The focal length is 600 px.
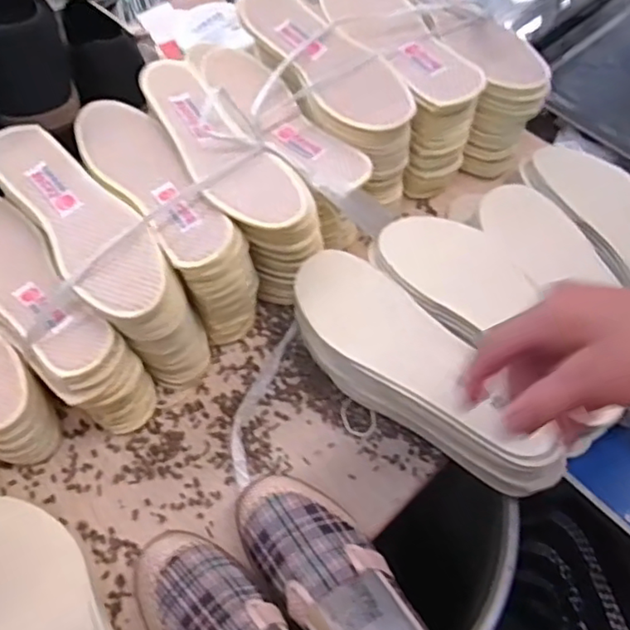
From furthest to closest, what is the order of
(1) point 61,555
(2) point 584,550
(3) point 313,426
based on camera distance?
(2) point 584,550, (3) point 313,426, (1) point 61,555

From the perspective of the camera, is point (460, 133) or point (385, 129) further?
point (460, 133)

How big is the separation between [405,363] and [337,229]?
0.161m

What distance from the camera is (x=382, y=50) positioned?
0.664 metres

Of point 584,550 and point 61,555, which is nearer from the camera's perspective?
point 61,555

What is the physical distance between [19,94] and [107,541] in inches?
15.98

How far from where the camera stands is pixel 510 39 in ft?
2.200

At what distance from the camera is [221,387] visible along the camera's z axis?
0.574 meters

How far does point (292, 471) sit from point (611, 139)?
0.528 m

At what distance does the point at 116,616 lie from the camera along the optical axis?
45.8cm

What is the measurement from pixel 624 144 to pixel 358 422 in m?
0.455

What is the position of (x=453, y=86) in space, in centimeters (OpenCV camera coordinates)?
(13.2, -21.5, 61.4)

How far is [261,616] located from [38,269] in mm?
344

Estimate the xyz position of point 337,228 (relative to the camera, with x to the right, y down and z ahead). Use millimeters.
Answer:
(21, -79, 587)

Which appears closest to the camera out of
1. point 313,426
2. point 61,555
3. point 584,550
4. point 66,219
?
point 61,555

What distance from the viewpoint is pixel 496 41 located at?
2.215ft

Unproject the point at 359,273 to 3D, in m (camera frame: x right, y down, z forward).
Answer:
(0.039, -0.034, 0.548)

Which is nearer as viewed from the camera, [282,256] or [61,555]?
[61,555]

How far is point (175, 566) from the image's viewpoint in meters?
0.430

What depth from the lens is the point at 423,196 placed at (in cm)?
69.1

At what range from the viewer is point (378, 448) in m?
0.539

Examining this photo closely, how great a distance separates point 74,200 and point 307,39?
0.300m

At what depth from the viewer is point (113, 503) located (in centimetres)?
51.2
